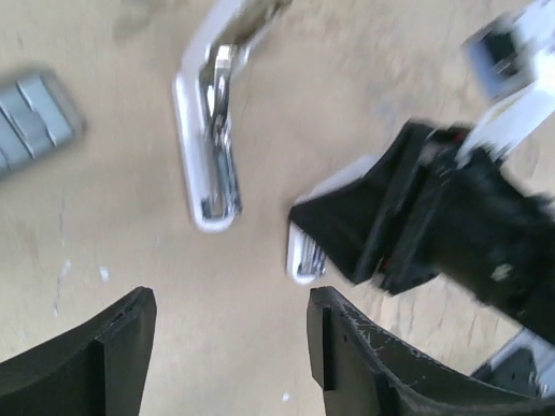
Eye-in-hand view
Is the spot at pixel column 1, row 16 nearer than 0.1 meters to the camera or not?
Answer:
No
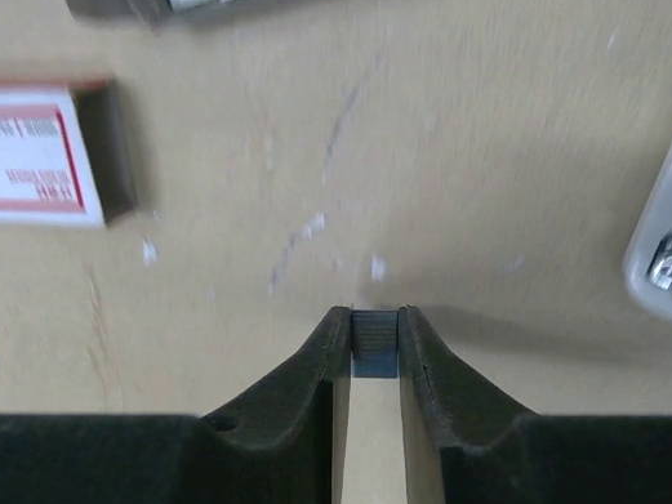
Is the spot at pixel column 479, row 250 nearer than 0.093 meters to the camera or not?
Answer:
No
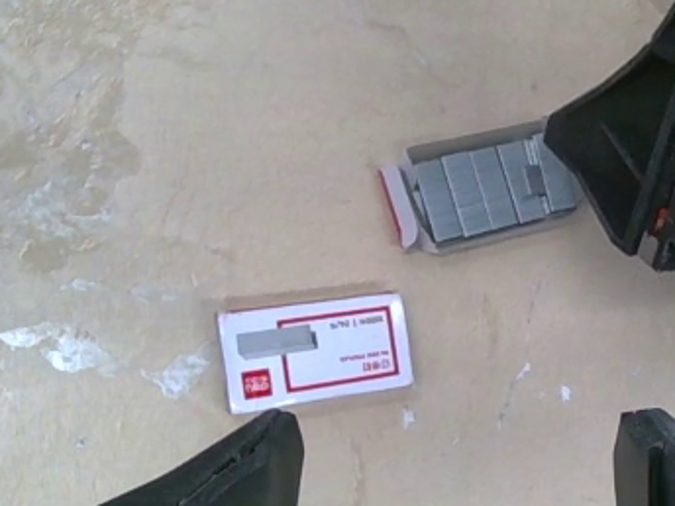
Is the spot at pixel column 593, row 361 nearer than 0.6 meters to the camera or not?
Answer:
Yes
